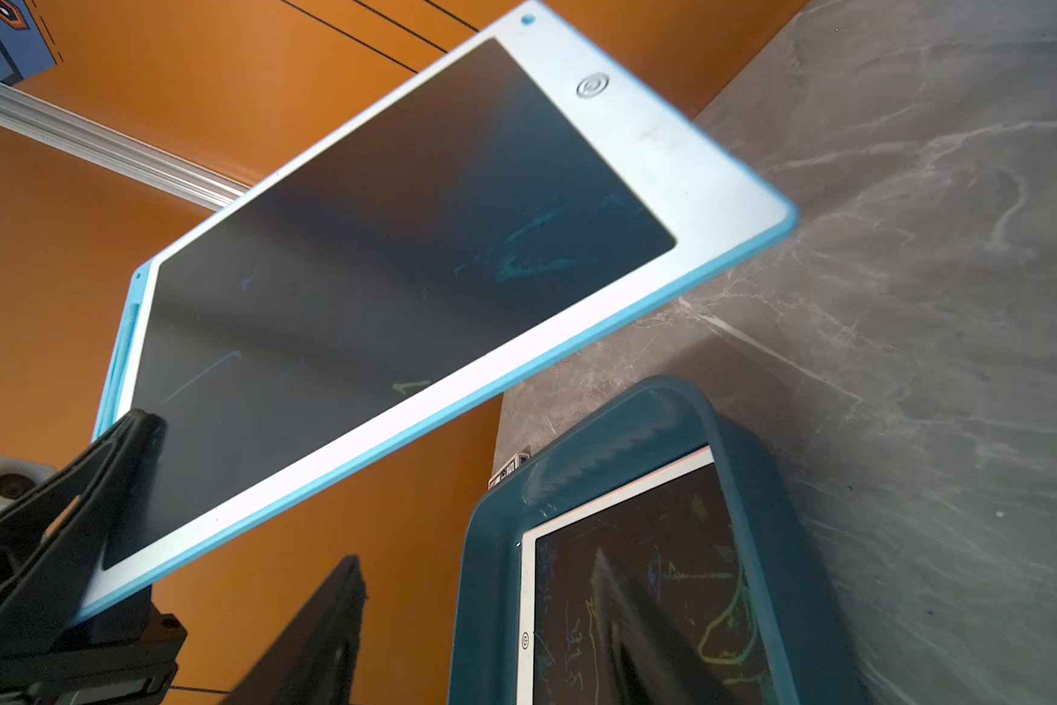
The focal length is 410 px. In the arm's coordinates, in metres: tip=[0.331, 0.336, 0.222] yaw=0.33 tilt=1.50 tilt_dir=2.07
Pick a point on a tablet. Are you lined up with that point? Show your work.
Tablet: at (517, 205)
Going straight down, the gripper lands at: (1020, 701)
Offset right in the picture: about 0.048 m, after correcting for the viewing angle (in raw pixels, the point is left of the landing spot)
Offset up in the picture: about 0.103 m
Picture right, in the arm's axes = (cos(yaw), sin(yaw)) = (cos(0.33), sin(0.33)) = (0.946, 0.324)
Picture up, in the arm's axes = (-sin(yaw), cos(yaw)) = (-0.324, 0.946)
Move = offset right * picture right + offset up * picture up = 0.048 * (0.946, 0.324) + 0.103 * (-0.324, 0.946) = (0.012, 0.113) m
New position = tip + move = (0.331, 0.336) + (0.012, 0.113) = (0.343, 0.449) m
Length of the move = sqrt(0.012^2 + 0.113^2) = 0.114 m
Lined up (within 0.02 m)? 0.114 >= 0.02, so no
